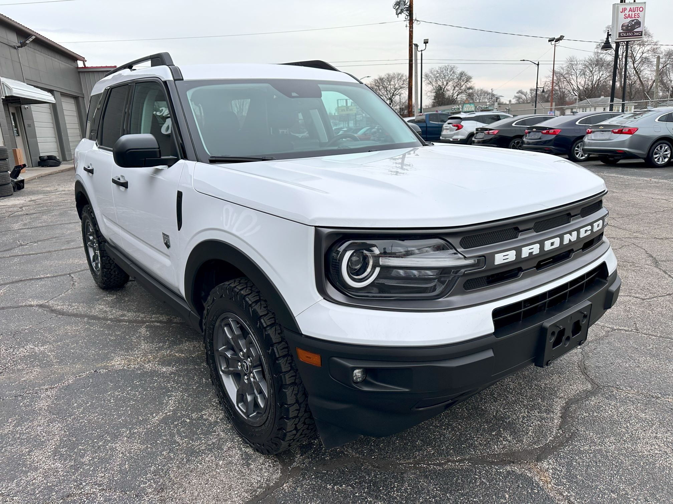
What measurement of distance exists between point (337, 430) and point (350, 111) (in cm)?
218

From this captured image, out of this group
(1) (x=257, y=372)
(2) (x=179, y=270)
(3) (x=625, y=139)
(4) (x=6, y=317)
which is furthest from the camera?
(3) (x=625, y=139)

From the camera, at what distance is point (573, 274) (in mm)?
2139

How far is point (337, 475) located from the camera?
2.21m

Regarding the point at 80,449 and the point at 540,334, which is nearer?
the point at 540,334

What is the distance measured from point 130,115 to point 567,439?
131 inches

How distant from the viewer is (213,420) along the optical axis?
8.66 ft

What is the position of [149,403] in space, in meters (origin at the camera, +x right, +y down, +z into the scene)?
(-1.05, 0.85, 2.83)

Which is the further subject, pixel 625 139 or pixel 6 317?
pixel 625 139

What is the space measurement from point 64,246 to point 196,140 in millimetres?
4960

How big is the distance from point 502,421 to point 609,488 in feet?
1.87

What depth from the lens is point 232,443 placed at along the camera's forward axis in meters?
2.45

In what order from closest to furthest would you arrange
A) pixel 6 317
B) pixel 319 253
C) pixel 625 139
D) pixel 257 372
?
pixel 319 253
pixel 257 372
pixel 6 317
pixel 625 139

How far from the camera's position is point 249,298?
209cm

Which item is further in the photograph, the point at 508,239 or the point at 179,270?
the point at 179,270

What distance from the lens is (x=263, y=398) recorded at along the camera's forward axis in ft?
7.33

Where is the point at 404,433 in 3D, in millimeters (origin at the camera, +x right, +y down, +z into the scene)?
(337, 901, 2492)

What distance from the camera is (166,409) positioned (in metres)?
2.75

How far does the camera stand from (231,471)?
2248 mm

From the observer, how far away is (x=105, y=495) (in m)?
2.12

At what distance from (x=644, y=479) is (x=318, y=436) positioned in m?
1.39

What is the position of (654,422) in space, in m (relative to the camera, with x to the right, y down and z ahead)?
(1.59, 0.85, 2.52)

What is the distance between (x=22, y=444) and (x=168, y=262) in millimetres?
1137
